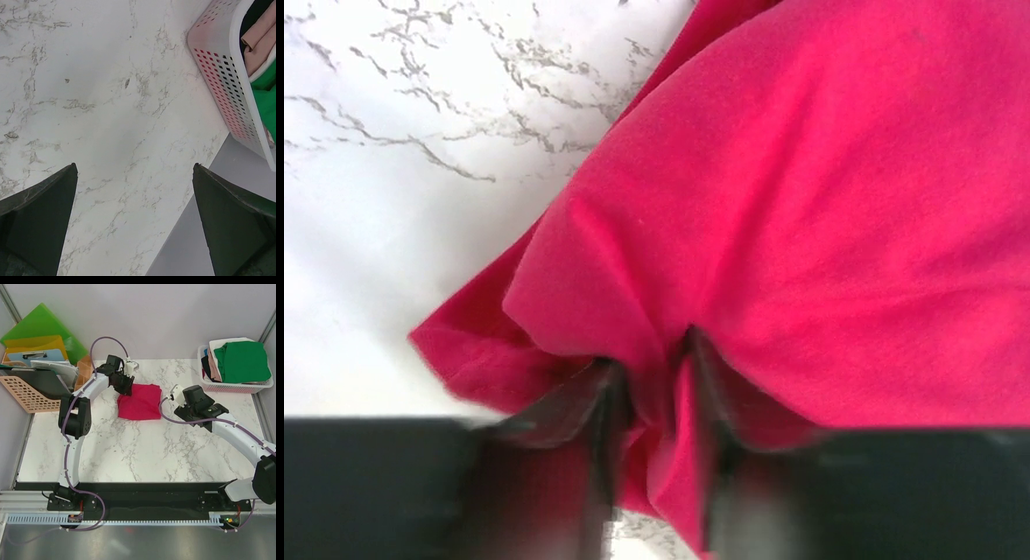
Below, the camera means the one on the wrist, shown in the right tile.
> What distance is the red cloth located at (809, 210) from the robot's fingertips?
6.1 centimetres from the fingertips.
